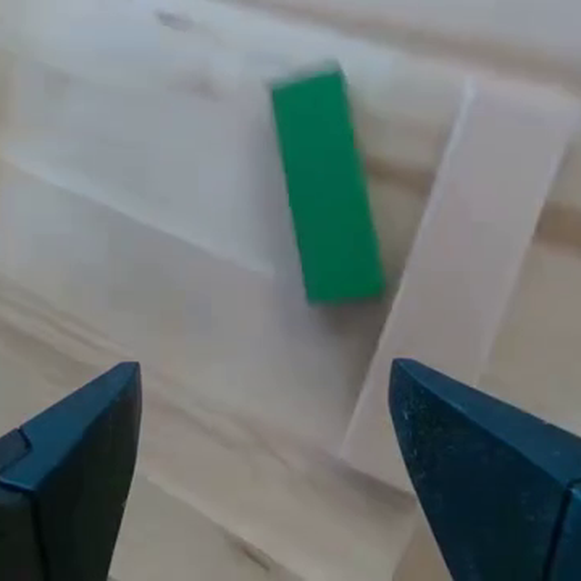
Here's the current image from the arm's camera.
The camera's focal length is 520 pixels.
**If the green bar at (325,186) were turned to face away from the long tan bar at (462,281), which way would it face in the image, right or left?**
left

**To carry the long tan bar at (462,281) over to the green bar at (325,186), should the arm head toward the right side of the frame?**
no

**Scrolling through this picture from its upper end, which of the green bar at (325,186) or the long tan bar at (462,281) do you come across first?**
the green bar

